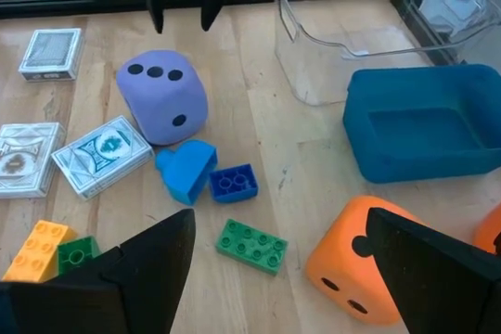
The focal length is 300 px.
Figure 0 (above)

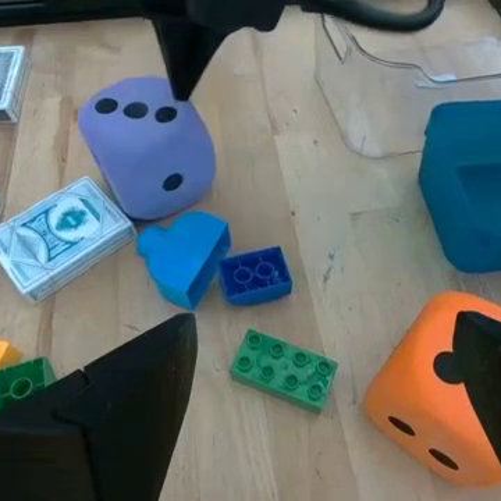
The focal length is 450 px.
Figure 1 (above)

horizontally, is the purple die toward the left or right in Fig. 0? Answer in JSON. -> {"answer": "left"}
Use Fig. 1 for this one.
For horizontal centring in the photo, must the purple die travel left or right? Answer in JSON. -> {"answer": "right"}
